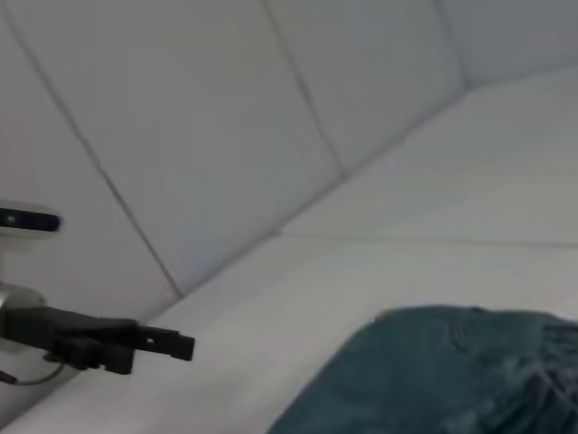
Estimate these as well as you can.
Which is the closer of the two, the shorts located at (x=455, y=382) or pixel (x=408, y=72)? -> shorts located at (x=455, y=382)
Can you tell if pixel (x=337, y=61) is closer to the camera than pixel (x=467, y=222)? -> No
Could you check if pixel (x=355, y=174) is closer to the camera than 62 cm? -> No
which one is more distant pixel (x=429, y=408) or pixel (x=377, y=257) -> pixel (x=377, y=257)
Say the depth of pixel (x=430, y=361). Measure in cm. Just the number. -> 48.2
